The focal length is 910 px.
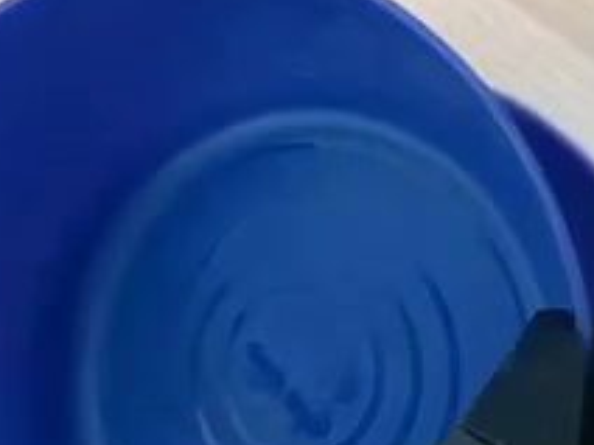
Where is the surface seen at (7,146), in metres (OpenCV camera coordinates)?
(-0.045, -0.012, 0.159)

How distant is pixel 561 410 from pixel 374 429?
0.080 m

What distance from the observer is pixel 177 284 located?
0.557 feet

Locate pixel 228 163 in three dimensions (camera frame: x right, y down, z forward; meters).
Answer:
(-0.011, -0.010, 0.166)

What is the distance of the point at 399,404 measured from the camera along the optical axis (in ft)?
0.495

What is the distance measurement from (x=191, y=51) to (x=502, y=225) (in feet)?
0.188

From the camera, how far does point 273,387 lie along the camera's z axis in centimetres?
16.2

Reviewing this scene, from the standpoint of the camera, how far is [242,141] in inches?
6.45

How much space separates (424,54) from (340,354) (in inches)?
2.30

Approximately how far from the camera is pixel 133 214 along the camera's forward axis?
0.171 metres

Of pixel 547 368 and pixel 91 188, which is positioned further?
pixel 91 188

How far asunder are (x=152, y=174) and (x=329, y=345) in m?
0.044

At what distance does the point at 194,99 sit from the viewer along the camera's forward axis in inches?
6.30

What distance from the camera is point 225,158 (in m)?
0.166

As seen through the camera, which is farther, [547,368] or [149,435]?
[149,435]

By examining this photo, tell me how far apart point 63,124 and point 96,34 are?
0.018m

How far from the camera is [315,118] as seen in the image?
15.8 centimetres

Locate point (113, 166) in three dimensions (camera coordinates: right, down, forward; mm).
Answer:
(-31, -10, 167)

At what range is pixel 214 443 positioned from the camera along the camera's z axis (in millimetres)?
166
